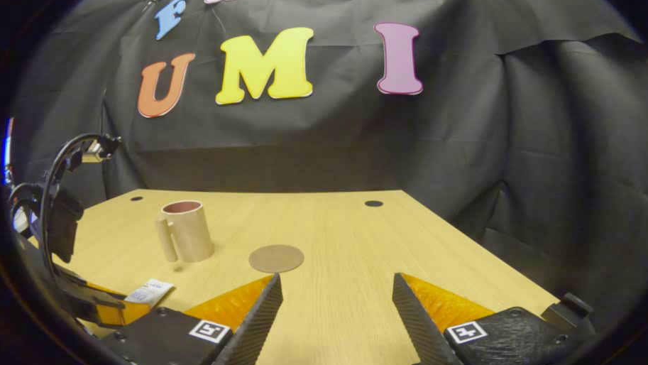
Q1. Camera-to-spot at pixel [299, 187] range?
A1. ~760 mm

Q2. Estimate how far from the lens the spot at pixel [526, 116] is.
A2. ~489 mm

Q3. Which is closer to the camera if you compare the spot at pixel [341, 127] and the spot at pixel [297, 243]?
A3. the spot at pixel [297, 243]

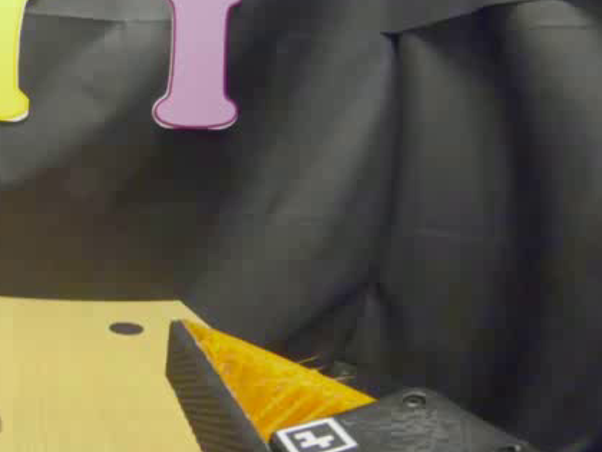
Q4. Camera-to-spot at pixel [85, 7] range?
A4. ~631 mm

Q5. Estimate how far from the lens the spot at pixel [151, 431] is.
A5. ~422 mm

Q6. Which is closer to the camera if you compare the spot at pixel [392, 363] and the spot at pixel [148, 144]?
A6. the spot at pixel [148, 144]

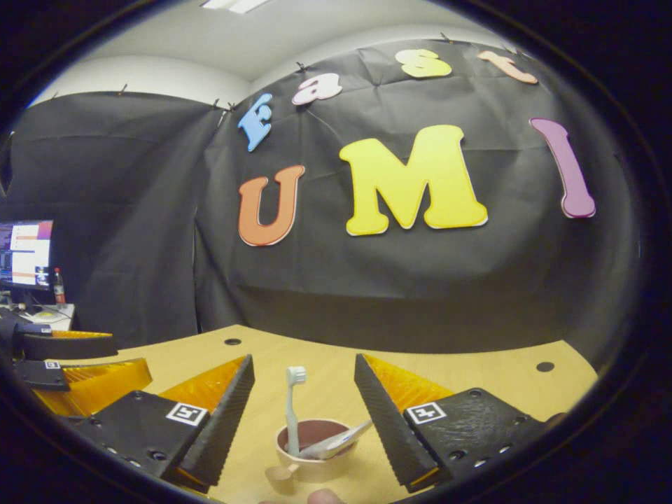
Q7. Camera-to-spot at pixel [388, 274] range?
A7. ~526 mm

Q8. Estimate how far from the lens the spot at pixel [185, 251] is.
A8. ~941 mm

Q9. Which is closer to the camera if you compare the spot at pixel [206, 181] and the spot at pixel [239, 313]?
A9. the spot at pixel [239, 313]

